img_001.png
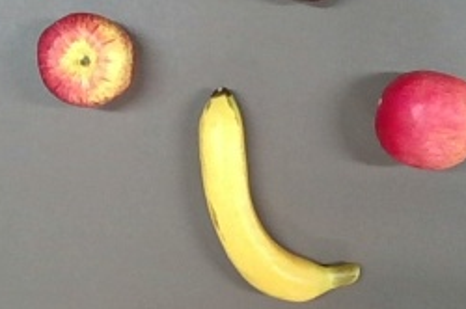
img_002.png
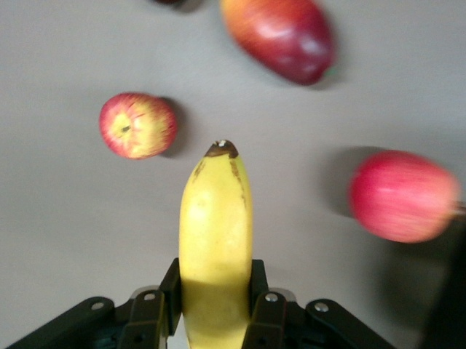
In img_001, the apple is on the left.
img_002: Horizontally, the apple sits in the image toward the left.
